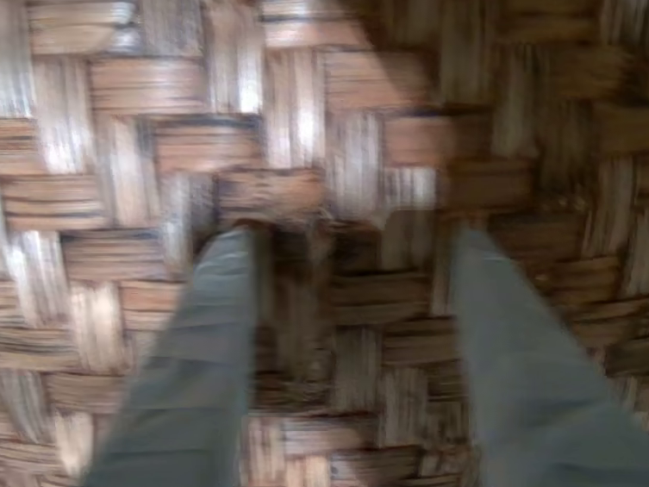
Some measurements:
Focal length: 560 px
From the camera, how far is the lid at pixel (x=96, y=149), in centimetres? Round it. Estimated at 13cm.
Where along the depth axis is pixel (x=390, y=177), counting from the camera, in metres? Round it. Estimated at 0.13m.
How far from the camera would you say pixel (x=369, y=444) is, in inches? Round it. Roughly 6in from the viewpoint.
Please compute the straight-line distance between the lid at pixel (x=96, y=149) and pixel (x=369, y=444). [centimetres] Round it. 11cm or so.
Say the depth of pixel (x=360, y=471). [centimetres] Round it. Looks like 16cm.
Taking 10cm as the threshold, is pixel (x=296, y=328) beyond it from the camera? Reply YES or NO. YES
